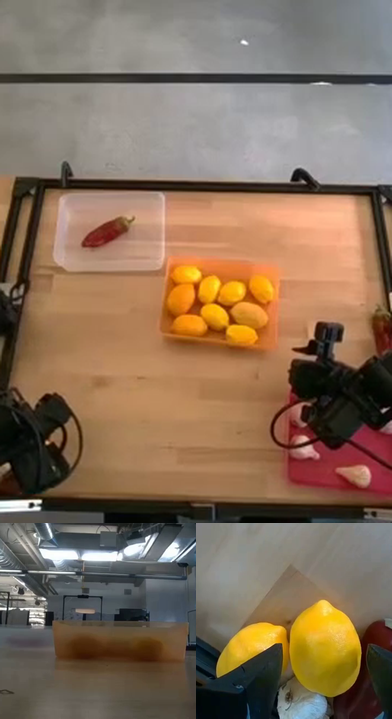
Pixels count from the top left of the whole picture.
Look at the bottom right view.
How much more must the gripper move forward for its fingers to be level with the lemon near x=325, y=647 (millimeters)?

7 millimeters

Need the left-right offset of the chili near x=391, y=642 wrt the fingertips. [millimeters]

51 millimeters to the right

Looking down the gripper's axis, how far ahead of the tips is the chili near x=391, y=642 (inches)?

0.6 inches

